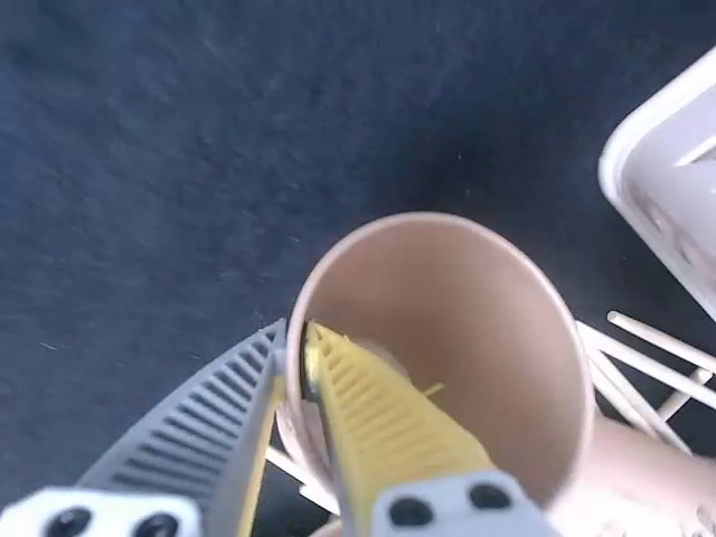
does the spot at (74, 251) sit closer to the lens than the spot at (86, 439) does yes
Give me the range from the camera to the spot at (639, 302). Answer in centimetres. roughly 18.5 centimetres
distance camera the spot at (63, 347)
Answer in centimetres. roughly 19.4 centimetres
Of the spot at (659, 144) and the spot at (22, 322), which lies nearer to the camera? the spot at (659, 144)
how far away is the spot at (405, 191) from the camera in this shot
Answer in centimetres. roughly 15.8 centimetres
